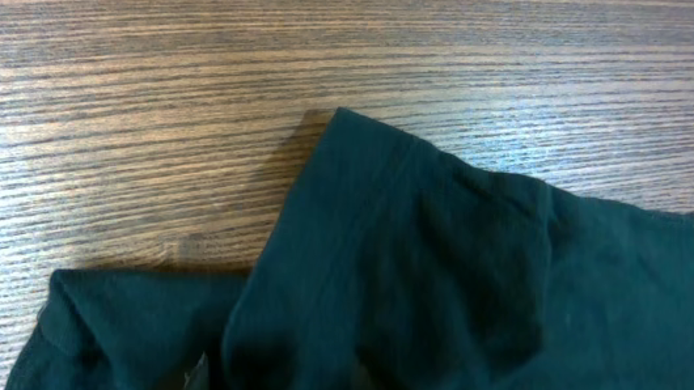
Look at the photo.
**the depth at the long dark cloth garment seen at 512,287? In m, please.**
0.131 m from the camera.

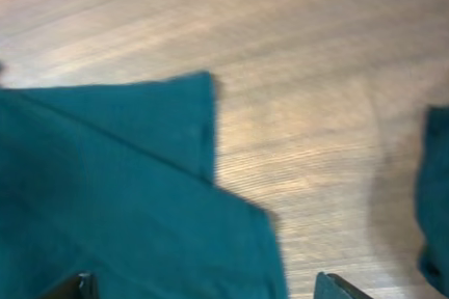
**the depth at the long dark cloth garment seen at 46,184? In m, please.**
0.384 m from the camera.

